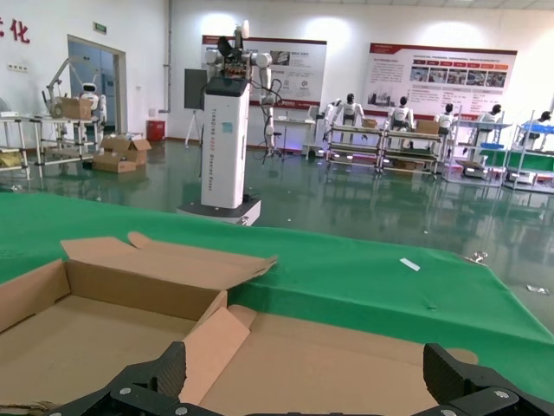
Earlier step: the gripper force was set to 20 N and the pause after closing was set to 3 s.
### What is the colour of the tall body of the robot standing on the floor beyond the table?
Mainly white

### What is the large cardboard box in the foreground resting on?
The cardboard box is resting on a table covered with a green cloth.

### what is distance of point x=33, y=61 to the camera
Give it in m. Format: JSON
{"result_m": 4.72}

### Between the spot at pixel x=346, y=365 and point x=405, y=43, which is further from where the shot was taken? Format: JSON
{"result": "point x=405, y=43"}

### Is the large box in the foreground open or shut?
Open

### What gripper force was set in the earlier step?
20 N

